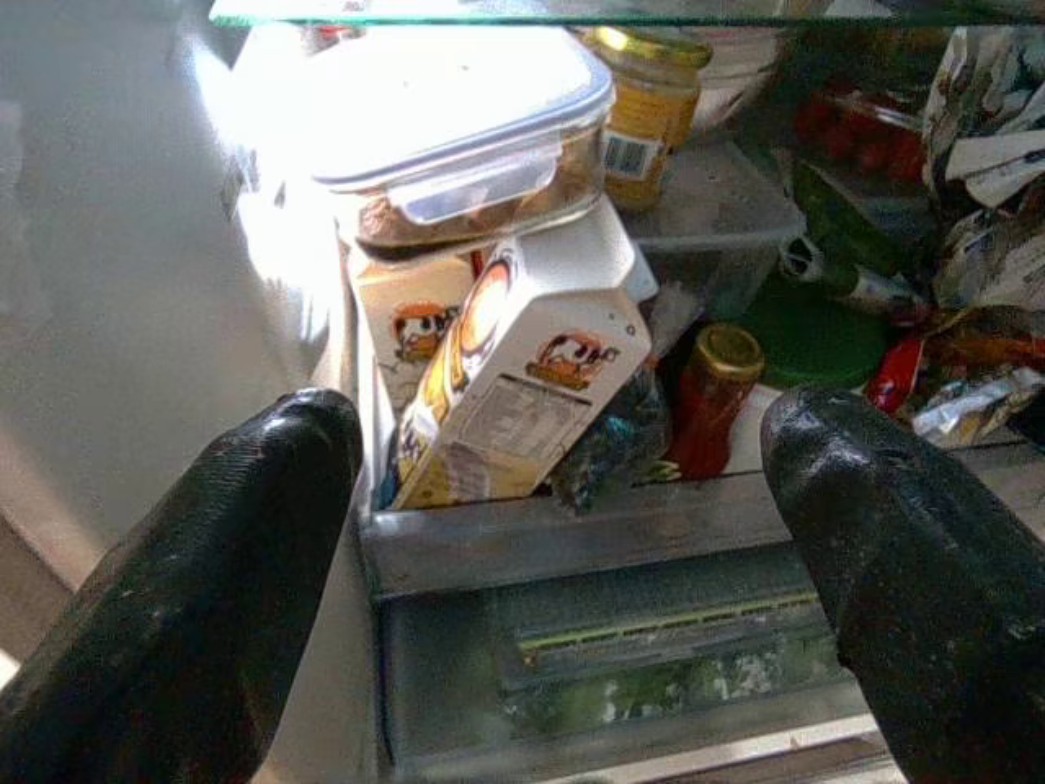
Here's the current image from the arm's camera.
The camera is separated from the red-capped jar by 36 centimetres.
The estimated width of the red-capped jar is 4 centimetres.
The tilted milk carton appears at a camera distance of 31 centimetres.
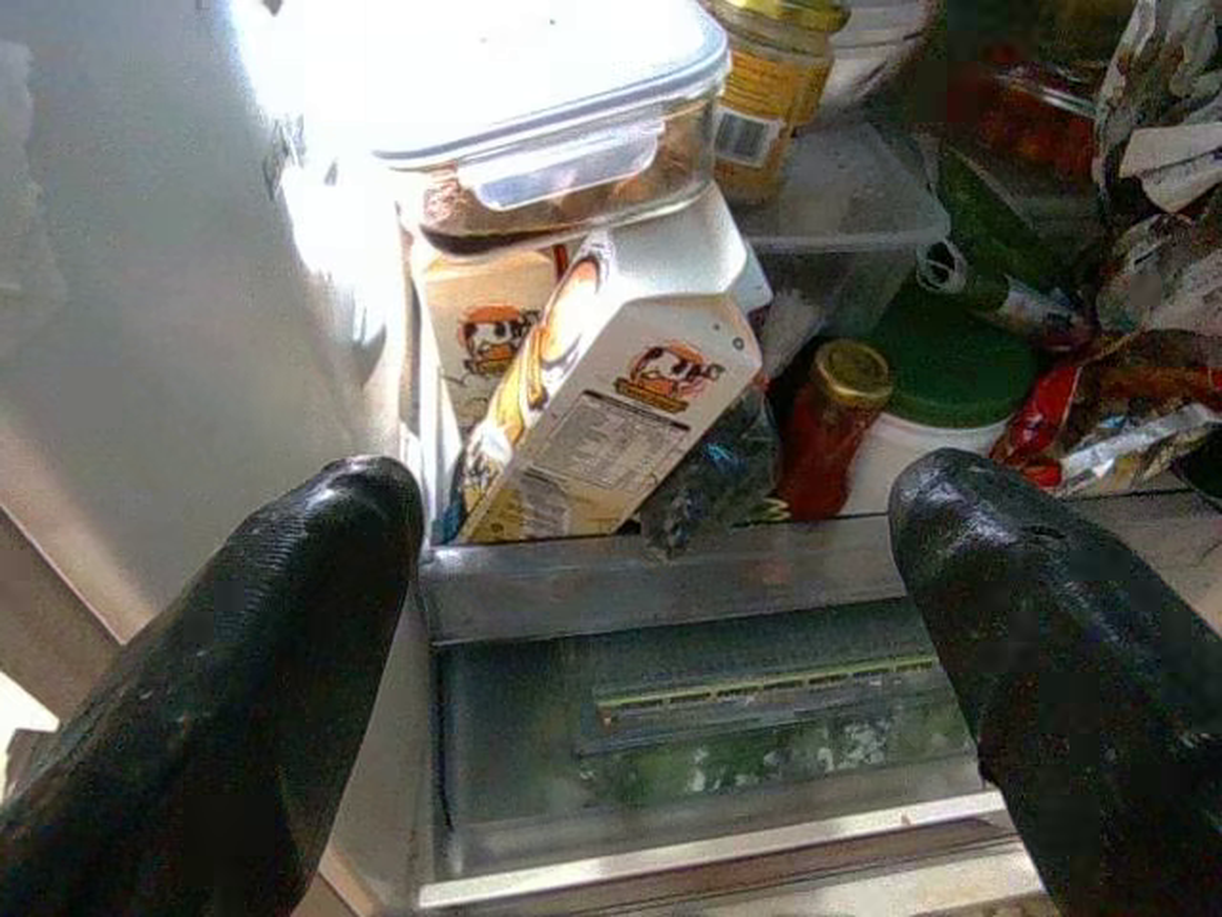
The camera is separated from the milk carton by 31 centimetres.
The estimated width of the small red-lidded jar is 4 centimetres.
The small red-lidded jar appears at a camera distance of 36 centimetres.
